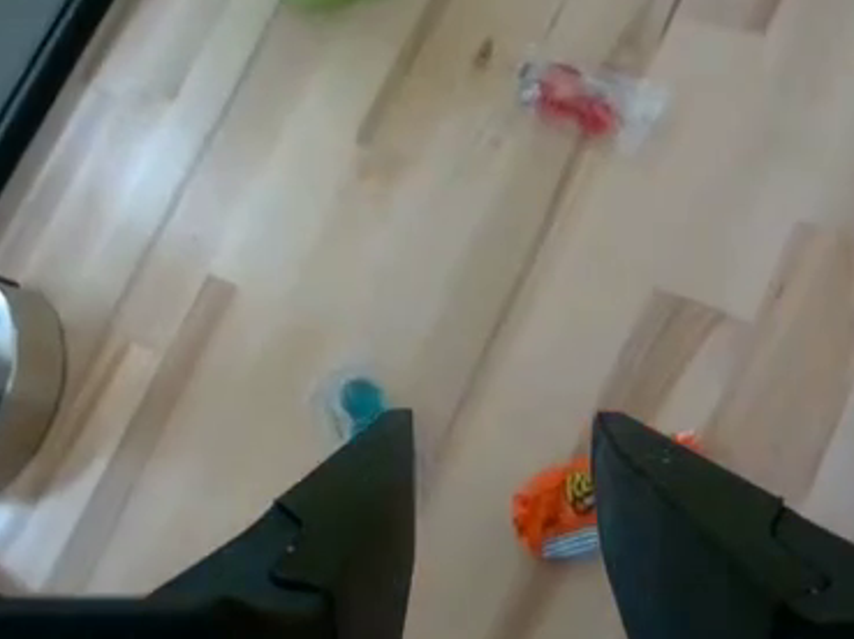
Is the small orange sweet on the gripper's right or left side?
Right
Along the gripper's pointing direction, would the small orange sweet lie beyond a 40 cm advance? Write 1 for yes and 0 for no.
0
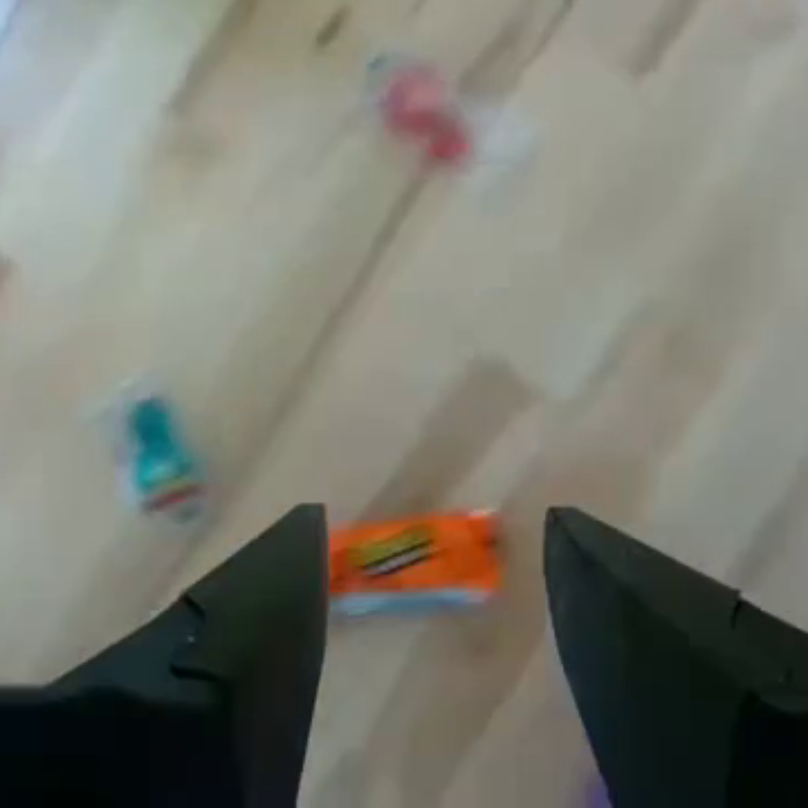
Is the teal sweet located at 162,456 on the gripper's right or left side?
Left
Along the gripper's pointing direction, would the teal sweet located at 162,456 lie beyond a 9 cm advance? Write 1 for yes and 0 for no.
1
